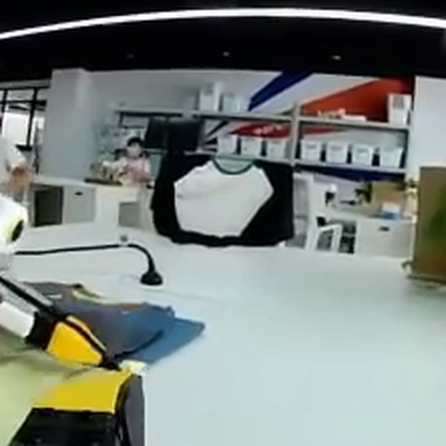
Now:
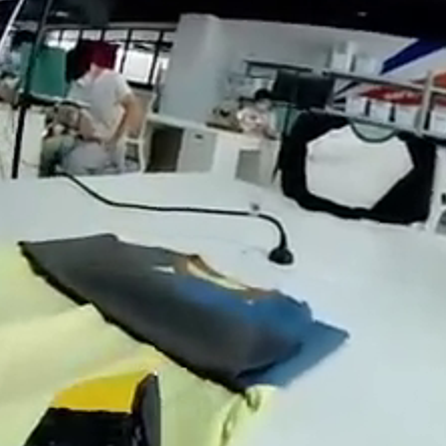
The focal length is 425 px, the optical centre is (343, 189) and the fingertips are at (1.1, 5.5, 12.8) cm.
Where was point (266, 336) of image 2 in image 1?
[136, 333]
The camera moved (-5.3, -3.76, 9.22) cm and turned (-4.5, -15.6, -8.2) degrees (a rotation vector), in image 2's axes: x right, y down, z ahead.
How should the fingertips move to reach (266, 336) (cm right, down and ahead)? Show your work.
In image 1: (136, 333)
Lens distortion: too large to triangulate
Depth ≈ 36.0 cm
Right of the camera ≈ -6.9 cm
Down from the camera ≈ 13.2 cm
From the fingertips = (right, down, depth) - fingertips = (-6.9, 13.2, 36.0) - (1.1, 5.5, 12.8) = (-8.0, 7.7, 23.2) cm
Between the fingers? no
